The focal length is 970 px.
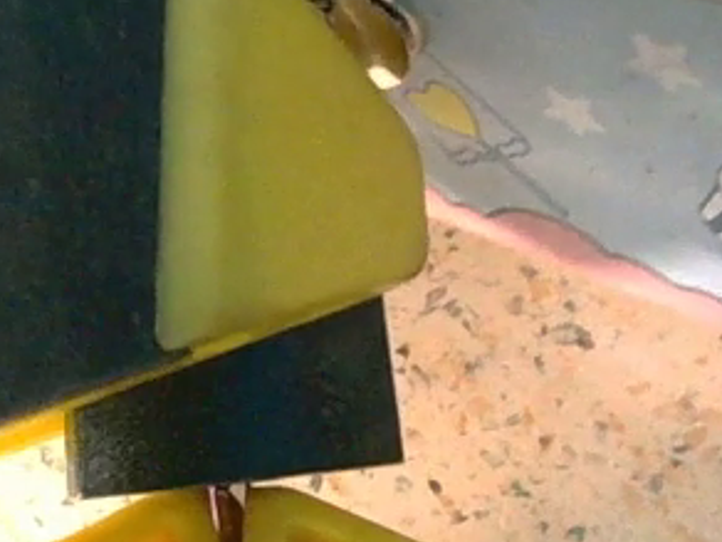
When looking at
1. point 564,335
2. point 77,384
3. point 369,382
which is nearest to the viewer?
point 77,384

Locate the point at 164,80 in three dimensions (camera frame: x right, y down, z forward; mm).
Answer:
(-13, -13, 64)

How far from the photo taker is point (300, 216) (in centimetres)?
7.2

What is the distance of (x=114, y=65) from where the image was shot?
63 millimetres

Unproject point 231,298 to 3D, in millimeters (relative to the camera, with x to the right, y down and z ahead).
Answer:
(-9, 2, 64)

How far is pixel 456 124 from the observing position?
117 millimetres

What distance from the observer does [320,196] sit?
0.245 feet

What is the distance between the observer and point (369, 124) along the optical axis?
8.3 cm

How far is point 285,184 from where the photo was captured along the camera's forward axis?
0.07 meters

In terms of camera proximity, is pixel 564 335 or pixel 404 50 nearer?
pixel 404 50

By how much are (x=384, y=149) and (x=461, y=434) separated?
68 millimetres

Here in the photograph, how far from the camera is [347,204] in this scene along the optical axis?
0.08 m

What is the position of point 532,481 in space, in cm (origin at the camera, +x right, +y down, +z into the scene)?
(2.3, 2.8, 13.8)

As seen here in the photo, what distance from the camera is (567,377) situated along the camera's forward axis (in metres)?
0.14

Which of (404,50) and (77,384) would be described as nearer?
(77,384)

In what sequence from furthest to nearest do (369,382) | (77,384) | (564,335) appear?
(564,335) > (369,382) > (77,384)

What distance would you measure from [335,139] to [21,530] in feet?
0.36

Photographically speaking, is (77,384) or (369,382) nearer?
(77,384)

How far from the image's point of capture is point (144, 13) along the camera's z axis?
6.5cm

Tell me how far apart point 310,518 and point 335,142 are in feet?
0.11

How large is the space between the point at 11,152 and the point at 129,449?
35 millimetres

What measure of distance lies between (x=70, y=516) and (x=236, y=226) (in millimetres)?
107
